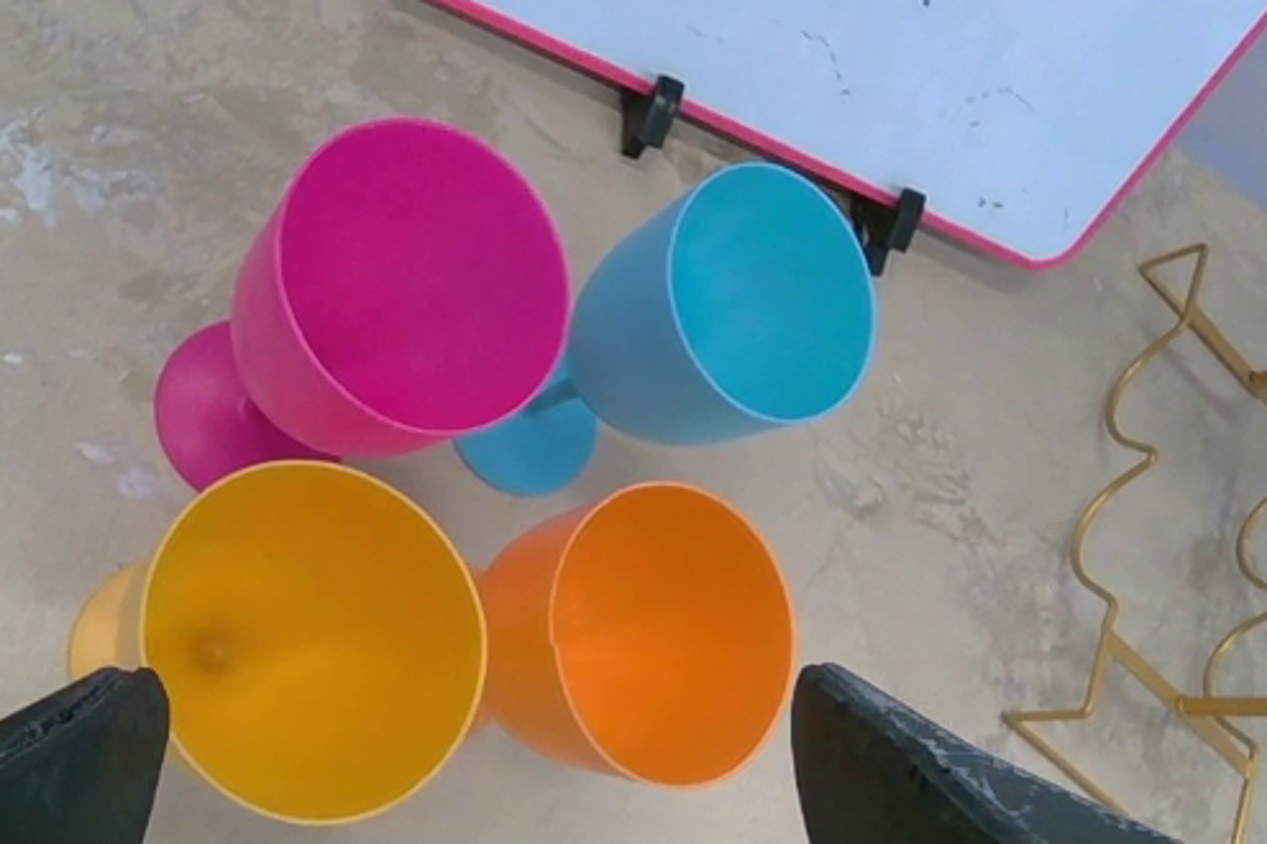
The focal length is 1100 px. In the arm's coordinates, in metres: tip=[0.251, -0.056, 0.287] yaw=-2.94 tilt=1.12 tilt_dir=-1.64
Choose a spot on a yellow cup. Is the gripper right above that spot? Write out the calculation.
Yellow cup: pixel (300, 615)
Where the gripper would land: (127, 723)
Gap right in the picture ≈ 0.034 m
Gap up in the picture ≈ 0.031 m
Picture right, in the arm's axes = (cos(yaw), sin(yaw)) = (cos(-2.94), sin(-2.94)) = (-0.980, -0.200)
Picture up, in the arm's axes = (-sin(yaw), cos(yaw)) = (0.200, -0.980)
Move = gap right × picture right + gap up × picture up = 0.034 × (-0.980, -0.200) + 0.031 × (0.200, -0.980) = (-0.027, -0.037) m
Goal = tip + move = (0.251, -0.056) + (-0.027, -0.037) = (0.224, -0.093) m
Length of the move = √((-0.027)² + (-0.037)²) = 0.046 m
Lined up (within 0.02 m)? 0.046 ≥ 0.02, so no
